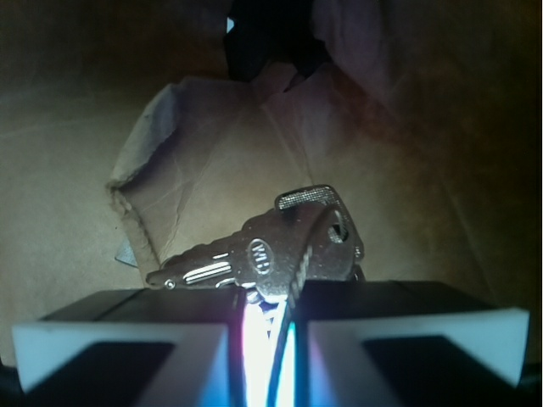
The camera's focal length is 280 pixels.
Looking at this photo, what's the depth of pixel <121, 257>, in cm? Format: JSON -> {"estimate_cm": 6.7}
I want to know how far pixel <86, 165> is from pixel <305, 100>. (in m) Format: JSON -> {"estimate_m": 0.064}
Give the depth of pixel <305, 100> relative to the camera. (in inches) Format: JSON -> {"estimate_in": 3.2}
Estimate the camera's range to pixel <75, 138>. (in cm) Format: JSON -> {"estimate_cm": 7.6}
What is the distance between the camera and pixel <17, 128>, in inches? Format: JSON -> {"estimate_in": 2.8}
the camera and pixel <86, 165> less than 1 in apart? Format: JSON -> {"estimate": false}
